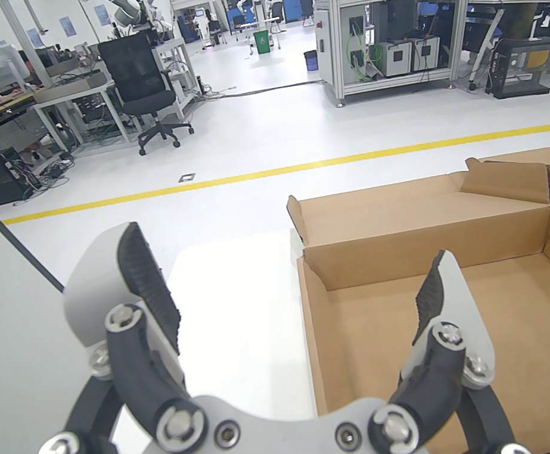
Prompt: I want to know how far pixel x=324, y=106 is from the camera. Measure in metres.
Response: 2.914 metres

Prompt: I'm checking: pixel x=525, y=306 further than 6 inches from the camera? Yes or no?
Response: yes

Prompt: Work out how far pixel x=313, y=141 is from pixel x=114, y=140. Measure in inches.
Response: 96.3 inches

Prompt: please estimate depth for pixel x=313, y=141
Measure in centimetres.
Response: 237.1 centimetres

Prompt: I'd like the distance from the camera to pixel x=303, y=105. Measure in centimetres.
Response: 308.7 centimetres

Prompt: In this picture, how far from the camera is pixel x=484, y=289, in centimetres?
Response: 32.0 centimetres

